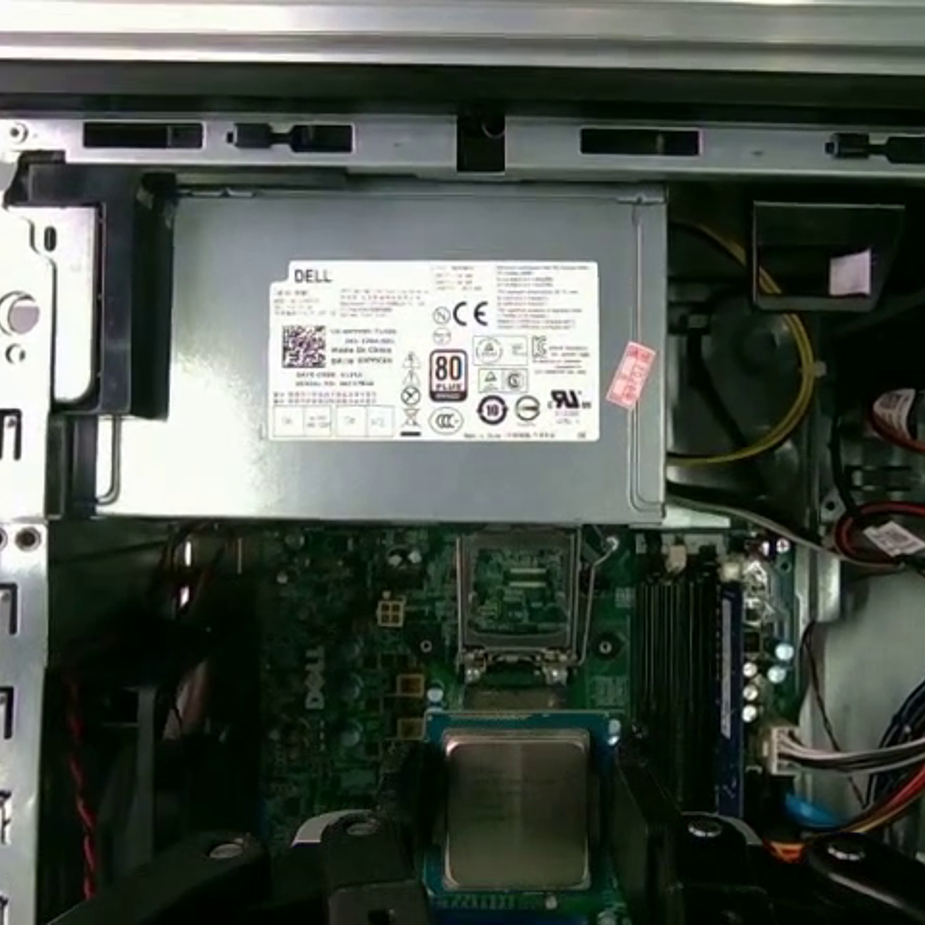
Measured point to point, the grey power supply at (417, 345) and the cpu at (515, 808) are 0.103 m apart.
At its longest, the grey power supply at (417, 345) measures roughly 0.115 m.
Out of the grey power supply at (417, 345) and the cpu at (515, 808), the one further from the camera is the grey power supply.
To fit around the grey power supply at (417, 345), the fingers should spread 0.079 m.
